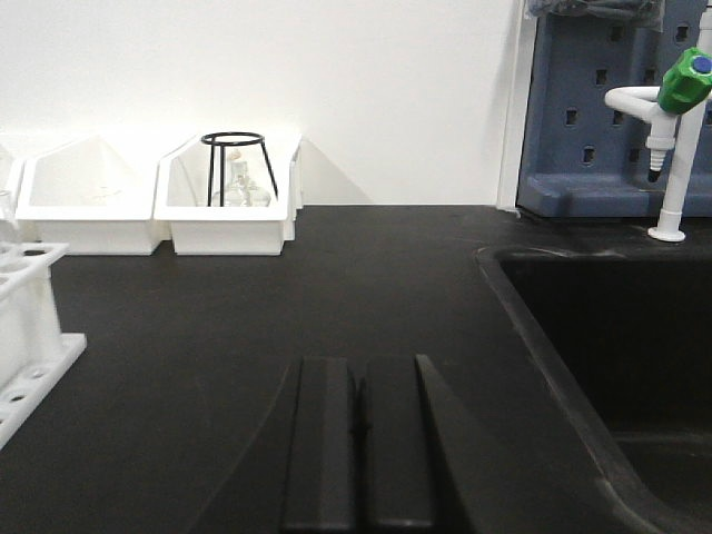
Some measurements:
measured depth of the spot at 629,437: 30.2 inches
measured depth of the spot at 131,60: 31.8 inches
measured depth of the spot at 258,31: 31.4 inches
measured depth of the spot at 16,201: 25.7 inches
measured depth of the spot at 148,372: 17.9 inches
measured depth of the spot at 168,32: 31.3 inches
